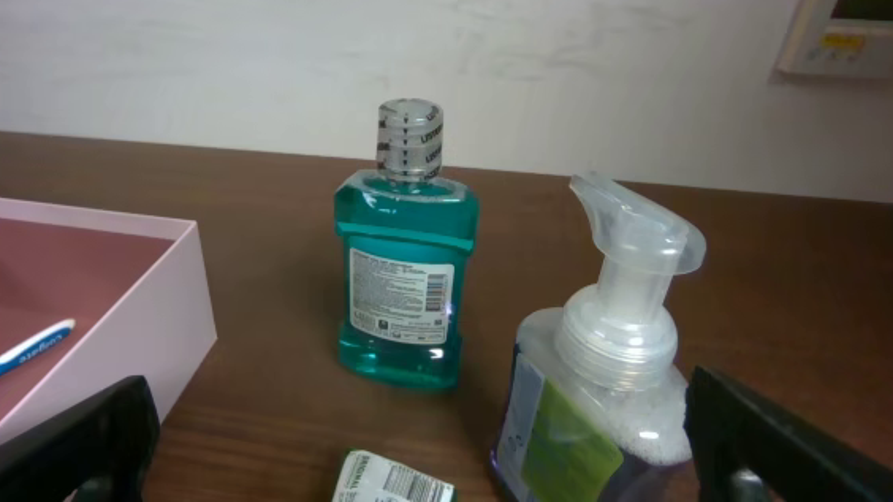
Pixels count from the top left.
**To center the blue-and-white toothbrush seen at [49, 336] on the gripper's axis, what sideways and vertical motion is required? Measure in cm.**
left 23cm and down 14cm

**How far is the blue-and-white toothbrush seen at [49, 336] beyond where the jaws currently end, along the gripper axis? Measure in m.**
0.20m

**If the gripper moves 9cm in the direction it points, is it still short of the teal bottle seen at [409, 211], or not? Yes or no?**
yes

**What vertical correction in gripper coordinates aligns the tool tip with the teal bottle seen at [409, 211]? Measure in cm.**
down 3cm

